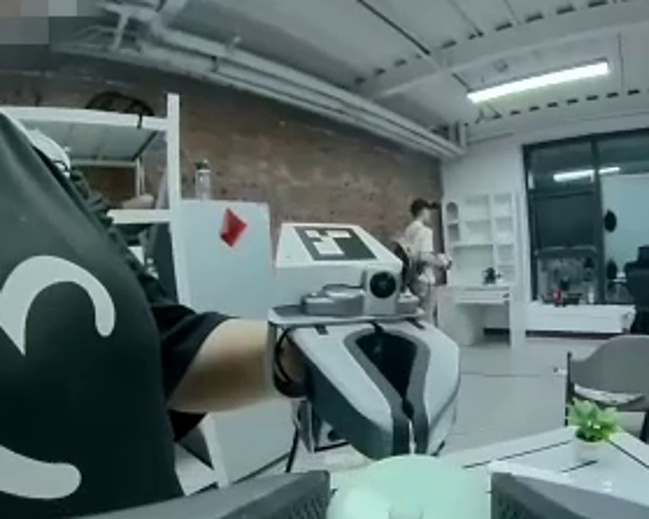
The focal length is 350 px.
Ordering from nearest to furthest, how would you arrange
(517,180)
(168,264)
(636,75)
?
(168,264), (636,75), (517,180)

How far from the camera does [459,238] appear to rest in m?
4.46

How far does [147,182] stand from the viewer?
2.18 metres

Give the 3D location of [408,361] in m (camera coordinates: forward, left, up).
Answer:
(0.198, -0.048, -0.061)

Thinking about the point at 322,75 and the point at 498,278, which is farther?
the point at 498,278

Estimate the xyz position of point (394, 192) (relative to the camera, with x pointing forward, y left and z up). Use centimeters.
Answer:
(407.7, -79.9, 80.7)

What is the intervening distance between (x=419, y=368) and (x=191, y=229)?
1776 millimetres

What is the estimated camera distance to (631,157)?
315.6 centimetres

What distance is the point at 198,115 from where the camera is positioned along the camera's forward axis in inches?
98.56

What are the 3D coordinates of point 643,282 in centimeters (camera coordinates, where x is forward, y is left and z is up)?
(204.2, -247.4, -11.6)

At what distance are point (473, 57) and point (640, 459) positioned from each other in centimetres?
304.2

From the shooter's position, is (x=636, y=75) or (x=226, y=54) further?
(x=636, y=75)

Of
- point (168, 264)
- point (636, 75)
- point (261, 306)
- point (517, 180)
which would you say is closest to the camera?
point (168, 264)

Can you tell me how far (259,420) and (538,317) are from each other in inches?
146.77

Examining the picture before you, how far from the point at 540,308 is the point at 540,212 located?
4.157ft

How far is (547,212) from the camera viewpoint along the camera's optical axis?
3921 mm

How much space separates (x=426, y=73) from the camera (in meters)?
2.86

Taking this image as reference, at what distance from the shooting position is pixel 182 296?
1.64 m

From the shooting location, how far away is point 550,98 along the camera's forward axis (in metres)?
3.45

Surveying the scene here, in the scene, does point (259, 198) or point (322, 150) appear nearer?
point (259, 198)

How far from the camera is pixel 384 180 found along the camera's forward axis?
395.5cm

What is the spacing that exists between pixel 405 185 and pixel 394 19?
2121 mm

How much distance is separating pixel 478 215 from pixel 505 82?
1.99 m
